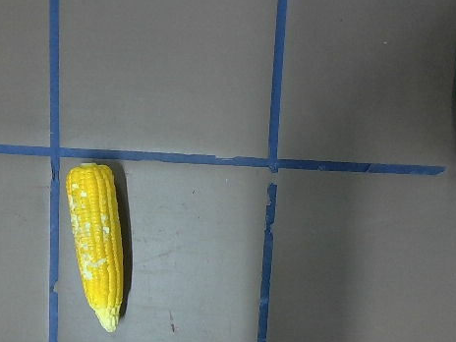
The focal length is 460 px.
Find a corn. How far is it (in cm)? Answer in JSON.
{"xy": [91, 195], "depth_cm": 46.2}
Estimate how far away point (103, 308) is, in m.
0.482
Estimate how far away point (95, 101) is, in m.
0.484
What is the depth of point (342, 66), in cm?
47.2
